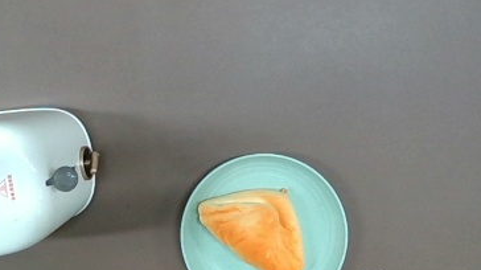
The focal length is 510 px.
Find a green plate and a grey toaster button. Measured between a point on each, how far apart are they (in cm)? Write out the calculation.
Green plate: at (325, 253), depth ~ 62.0 cm
Grey toaster button: at (62, 179), depth ~ 48.2 cm
Offset in the image plane ~ 29.4 cm
Depth offset = 62.0 - 48.2 = 13.8 cm
Straight-line distance = sqrt(offset in the image plane**2 + depth offset**2) = sqrt(29.4**2 + 13.8**2) = 32.5 cm
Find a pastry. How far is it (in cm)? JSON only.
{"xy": [253, 233], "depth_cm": 58.3}
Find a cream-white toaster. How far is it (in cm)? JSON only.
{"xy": [33, 140], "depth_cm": 48.6}
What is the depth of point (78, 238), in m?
0.634
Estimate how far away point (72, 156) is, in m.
0.548
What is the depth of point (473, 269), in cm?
63.0
